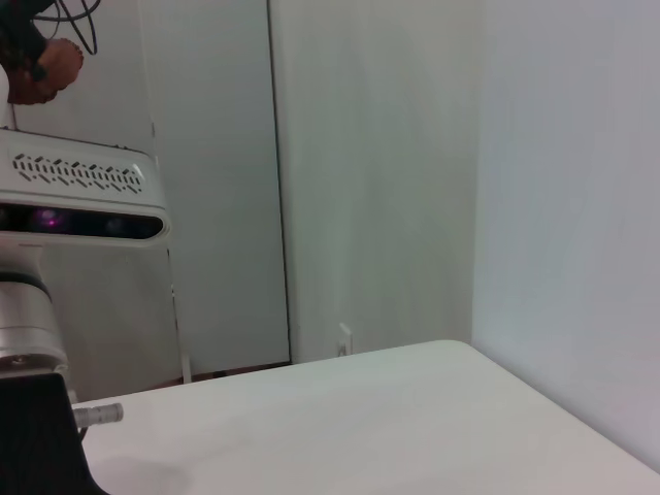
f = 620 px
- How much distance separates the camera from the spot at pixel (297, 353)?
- 7.3 ft.
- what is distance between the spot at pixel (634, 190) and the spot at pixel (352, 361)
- 1.2 ft.
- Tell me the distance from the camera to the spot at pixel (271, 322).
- 7.5 ft.
